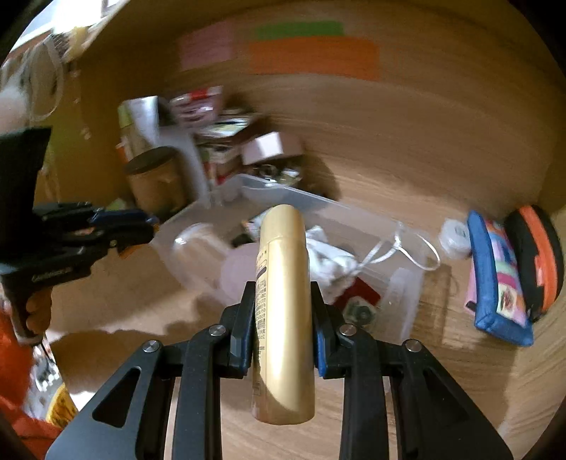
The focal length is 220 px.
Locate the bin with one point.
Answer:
(406, 283)

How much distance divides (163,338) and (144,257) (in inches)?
5.65

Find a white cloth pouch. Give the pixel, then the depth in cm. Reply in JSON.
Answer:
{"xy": [328, 262], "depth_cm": 18.0}

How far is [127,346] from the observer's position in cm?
18.0

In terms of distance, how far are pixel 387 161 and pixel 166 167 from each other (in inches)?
13.12

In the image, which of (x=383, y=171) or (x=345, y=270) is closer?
(x=345, y=270)

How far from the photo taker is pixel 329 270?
6.85 inches

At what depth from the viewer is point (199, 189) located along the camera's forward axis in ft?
1.130

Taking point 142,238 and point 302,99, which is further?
point 302,99

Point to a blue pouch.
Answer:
(495, 279)

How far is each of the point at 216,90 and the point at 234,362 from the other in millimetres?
372

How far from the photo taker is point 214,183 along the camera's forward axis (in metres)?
0.335

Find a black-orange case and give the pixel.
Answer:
(537, 254)

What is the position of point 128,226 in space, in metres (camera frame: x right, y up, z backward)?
(-0.117, 0.007, -0.140)

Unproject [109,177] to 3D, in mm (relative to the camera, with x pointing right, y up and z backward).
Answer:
(-361, 121, -345)

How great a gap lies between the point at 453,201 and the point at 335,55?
0.280 metres

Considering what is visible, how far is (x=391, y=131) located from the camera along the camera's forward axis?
0.842ft

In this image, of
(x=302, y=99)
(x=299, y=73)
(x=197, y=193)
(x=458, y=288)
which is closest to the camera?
(x=458, y=288)

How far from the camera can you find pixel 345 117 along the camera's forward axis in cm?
27.8

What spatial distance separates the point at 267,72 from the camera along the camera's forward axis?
0.281 metres

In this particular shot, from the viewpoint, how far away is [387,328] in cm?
18.6

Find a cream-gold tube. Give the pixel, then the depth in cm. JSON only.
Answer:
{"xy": [283, 308], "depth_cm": 7.5}
